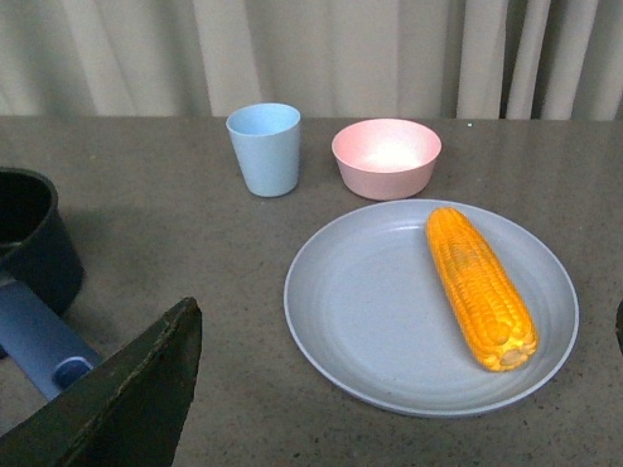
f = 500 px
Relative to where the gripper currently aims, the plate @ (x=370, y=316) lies 0.5 centimeters to the left and 21.3 centimeters down.
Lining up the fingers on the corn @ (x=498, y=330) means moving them 7.9 centimeters to the right and 17.3 centimeters down.
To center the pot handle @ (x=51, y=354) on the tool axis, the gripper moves 18.0 centimeters to the left and 14.0 centimeters down.
